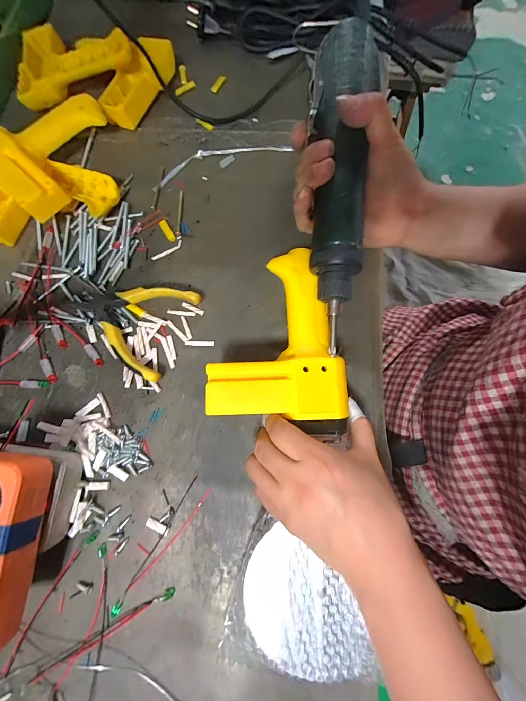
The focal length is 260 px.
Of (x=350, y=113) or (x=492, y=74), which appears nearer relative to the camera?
(x=350, y=113)

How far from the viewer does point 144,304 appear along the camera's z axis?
0.28 m

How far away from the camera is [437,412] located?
10.01 inches

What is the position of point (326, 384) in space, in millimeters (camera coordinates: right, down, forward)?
(50, 27, 205)

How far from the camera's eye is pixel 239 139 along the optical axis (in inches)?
12.82

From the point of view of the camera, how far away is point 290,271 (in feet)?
0.78

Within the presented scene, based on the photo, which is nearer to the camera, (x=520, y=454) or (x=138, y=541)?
(x=520, y=454)

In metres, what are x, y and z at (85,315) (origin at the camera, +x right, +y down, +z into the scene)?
(-0.189, -0.037, 0.276)

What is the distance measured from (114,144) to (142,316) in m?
0.25

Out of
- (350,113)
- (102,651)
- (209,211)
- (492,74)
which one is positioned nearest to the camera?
(350,113)

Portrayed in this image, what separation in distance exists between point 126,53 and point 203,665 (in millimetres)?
649

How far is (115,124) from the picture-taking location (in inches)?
13.16

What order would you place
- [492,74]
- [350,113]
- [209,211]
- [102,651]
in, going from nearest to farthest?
[350,113] → [102,651] → [209,211] → [492,74]

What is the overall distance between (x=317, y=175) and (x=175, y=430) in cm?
24.9

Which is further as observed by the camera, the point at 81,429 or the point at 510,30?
the point at 510,30

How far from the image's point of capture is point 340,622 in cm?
19.8

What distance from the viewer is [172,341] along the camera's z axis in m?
0.27

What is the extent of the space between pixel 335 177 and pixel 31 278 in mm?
331

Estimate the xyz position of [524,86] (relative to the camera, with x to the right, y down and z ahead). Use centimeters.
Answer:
(125.7, -127.0, 124.2)

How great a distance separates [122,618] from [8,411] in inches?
8.53

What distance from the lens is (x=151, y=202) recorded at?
0.32 meters

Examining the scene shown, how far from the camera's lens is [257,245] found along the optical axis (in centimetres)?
29.7

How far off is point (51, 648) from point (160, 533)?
0.385 feet
